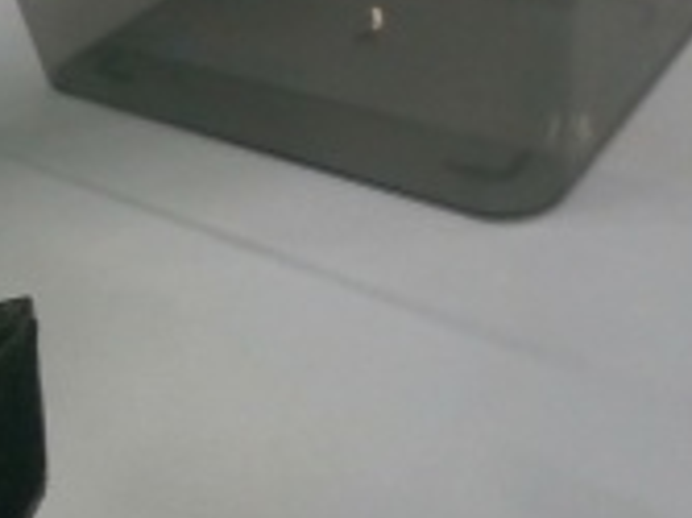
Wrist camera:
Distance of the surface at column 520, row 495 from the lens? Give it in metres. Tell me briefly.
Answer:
That's 0.196m.
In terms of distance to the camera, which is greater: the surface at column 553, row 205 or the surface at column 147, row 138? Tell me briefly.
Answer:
The surface at column 147, row 138, by depth.
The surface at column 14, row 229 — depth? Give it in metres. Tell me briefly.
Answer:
Looks like 0.294m.
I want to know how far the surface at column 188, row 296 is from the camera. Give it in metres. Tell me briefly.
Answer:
Roughly 0.259m.
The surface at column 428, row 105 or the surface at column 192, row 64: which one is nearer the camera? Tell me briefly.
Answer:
The surface at column 428, row 105, by the look of it.
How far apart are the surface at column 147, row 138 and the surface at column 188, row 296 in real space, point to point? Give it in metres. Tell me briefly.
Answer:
0.092m or so.
